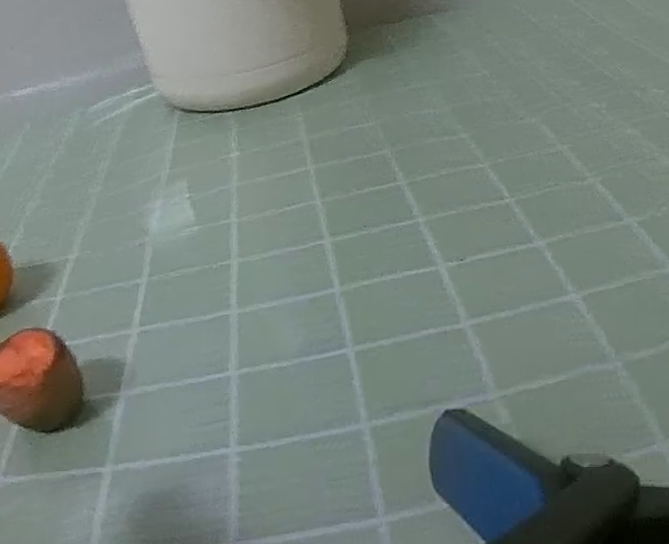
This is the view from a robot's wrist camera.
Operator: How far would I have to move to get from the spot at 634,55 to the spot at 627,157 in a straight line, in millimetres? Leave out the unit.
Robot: 128
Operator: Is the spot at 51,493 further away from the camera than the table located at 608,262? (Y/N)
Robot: N
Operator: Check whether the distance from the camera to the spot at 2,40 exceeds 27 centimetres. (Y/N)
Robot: Y
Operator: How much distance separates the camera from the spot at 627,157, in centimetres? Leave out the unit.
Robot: 28.9
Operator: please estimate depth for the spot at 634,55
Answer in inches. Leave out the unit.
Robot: 15.0
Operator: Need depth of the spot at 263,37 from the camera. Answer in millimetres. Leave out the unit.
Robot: 393
